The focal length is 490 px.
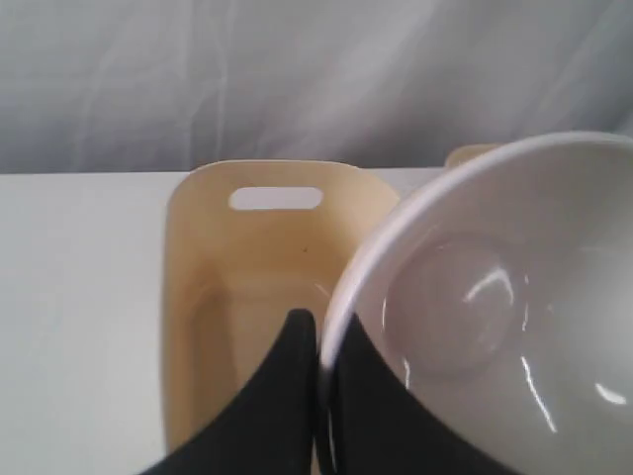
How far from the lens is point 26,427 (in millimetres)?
356

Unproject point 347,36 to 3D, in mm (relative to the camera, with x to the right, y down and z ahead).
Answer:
(35, -194, 530)

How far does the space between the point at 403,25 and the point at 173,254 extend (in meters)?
0.35

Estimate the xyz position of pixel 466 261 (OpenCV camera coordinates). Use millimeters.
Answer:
(47, 14, 152)

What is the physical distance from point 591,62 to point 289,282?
0.48 metres

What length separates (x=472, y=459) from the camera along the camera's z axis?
2.42 inches

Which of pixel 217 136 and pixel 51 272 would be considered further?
pixel 217 136

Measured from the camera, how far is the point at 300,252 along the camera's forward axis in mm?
461

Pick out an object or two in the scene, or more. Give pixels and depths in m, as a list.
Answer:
- circle bin [258,278]: 0.469 m
- white bowl [495,308]: 0.159 m

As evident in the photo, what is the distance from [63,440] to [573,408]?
346 mm

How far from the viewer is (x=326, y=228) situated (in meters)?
0.44

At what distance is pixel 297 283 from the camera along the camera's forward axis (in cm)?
47.6

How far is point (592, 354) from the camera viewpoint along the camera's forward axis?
15.6 cm

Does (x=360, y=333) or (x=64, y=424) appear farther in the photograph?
(x=64, y=424)

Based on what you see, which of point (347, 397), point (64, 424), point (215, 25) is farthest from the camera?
point (215, 25)

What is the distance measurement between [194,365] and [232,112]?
1.022 feet

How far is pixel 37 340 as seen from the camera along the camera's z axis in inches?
15.82

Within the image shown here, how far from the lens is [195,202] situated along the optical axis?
37.5cm
